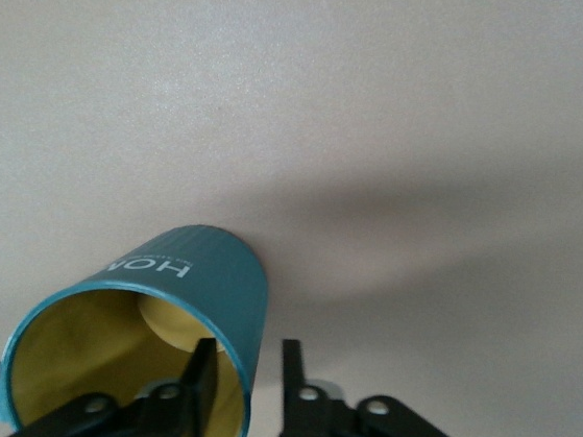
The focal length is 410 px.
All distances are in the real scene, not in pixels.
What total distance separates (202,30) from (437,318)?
7.51 inches

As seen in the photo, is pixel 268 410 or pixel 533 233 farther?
pixel 268 410

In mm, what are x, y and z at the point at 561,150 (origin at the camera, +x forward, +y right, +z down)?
(199, 131, -33)

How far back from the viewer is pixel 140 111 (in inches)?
8.00

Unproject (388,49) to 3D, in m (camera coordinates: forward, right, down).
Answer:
(0.193, 0.046, -0.081)

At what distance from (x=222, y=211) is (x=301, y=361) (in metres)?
0.098

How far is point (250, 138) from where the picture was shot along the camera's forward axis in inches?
8.02

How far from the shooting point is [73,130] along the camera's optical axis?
0.207 meters

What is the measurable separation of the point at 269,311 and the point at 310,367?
40mm

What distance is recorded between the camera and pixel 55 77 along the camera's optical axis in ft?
0.662

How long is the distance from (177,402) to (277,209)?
0.115 meters

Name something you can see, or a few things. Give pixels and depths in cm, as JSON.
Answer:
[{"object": "cup", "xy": [207, 277], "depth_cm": 15.4}]

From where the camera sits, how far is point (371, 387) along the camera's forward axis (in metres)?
0.227

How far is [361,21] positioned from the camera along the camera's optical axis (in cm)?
19.1

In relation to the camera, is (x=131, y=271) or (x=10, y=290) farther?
(x=10, y=290)

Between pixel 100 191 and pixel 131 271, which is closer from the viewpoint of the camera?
pixel 131 271

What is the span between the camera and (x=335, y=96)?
19.8 centimetres

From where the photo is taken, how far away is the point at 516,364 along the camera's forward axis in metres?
0.221
